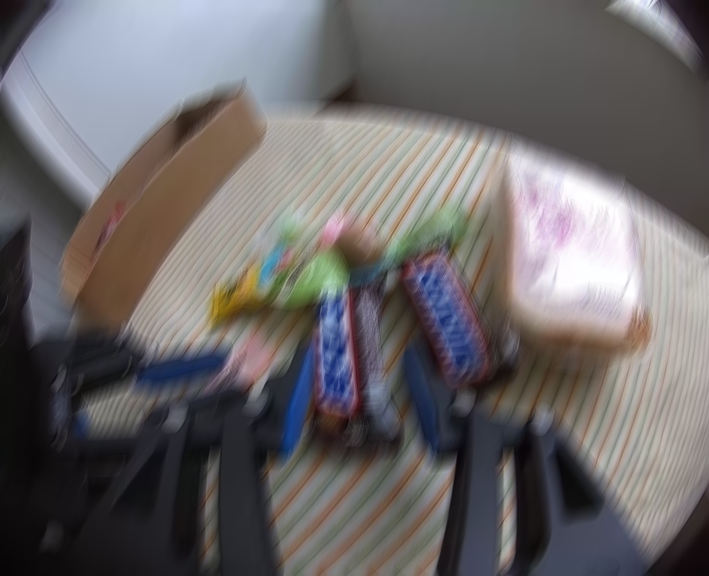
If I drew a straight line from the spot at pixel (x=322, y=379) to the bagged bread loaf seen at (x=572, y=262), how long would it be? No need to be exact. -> Roughly 12 cm in a straight line.
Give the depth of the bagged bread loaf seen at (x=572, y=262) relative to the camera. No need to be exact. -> About 9 cm.
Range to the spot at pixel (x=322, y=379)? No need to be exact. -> Approximately 11 cm.
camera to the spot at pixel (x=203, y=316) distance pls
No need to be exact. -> Depth: 16 cm.
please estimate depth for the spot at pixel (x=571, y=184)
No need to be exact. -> Approximately 10 cm.
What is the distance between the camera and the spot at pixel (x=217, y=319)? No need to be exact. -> 15 cm or so.
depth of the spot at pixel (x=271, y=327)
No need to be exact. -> The depth is 15 cm.
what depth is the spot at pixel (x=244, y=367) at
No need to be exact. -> Close to 14 cm.
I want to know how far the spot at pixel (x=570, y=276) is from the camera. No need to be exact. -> Estimated at 9 cm.
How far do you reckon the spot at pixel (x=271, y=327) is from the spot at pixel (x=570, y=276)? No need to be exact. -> About 15 cm.
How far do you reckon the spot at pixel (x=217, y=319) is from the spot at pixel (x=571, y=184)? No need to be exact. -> Best guess: 22 cm.
